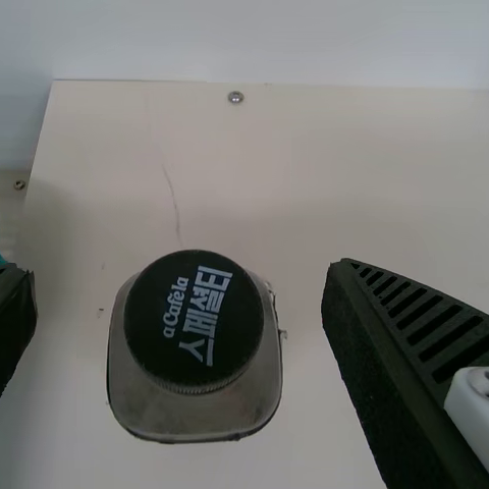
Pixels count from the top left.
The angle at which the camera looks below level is 65°.
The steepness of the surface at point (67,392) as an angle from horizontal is 0°.
